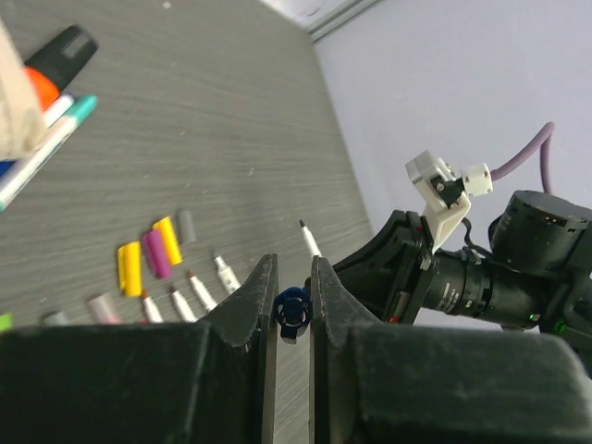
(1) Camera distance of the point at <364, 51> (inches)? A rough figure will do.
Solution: 29 in from the camera.
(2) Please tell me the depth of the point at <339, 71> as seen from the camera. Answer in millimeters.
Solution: Roughly 771 mm from the viewpoint.
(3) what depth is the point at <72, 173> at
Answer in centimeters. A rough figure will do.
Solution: Looks like 27 cm.
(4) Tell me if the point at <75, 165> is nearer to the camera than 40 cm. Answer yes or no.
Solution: yes
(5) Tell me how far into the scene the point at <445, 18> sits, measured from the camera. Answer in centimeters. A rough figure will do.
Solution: 66 cm, roughly.
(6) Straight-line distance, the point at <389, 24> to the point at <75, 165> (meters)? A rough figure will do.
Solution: approx 0.66 m
